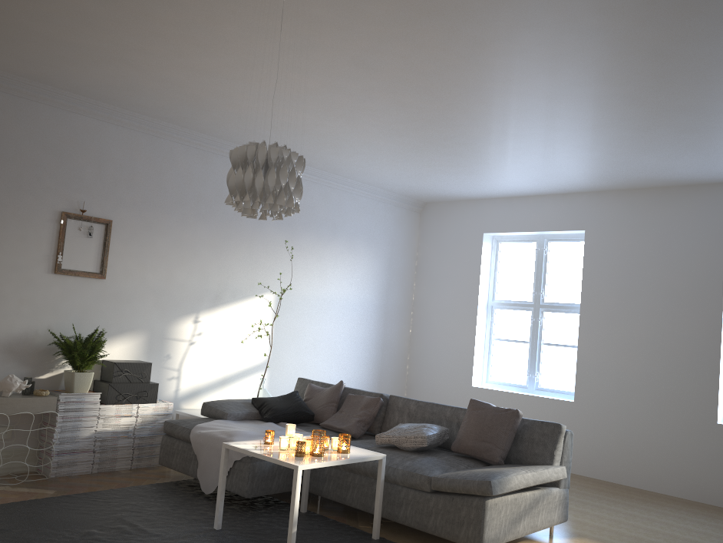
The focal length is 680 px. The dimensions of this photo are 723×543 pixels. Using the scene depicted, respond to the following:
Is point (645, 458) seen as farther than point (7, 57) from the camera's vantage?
Yes

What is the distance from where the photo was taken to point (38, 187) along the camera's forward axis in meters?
5.01

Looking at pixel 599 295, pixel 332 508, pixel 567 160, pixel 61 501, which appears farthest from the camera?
pixel 599 295

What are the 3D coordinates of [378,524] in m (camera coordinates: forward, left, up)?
(4.07, -0.10, -1.51)

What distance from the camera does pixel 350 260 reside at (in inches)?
292

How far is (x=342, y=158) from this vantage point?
20.8ft

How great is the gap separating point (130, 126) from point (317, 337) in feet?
9.18

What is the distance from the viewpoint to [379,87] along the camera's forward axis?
14.3ft

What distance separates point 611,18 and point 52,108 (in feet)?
12.9

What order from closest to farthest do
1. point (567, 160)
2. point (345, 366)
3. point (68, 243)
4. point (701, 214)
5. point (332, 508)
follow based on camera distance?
1. point (332, 508)
2. point (68, 243)
3. point (567, 160)
4. point (701, 214)
5. point (345, 366)

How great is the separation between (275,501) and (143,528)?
103cm

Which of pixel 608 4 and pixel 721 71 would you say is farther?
pixel 721 71

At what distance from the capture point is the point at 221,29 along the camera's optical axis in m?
3.68

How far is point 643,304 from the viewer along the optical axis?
633cm

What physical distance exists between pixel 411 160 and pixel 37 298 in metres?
3.27

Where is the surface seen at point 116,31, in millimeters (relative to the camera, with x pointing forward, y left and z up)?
(3854, 1379, 1347)

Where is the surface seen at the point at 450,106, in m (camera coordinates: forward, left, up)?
(4.59, -0.60, 1.11)

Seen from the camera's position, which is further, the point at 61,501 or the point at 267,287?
the point at 267,287

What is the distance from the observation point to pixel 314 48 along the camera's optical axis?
150 inches

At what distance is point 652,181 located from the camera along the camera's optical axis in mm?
6148

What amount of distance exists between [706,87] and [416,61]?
1659 mm

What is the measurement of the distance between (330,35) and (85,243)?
108 inches

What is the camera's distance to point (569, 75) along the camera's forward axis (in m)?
3.87
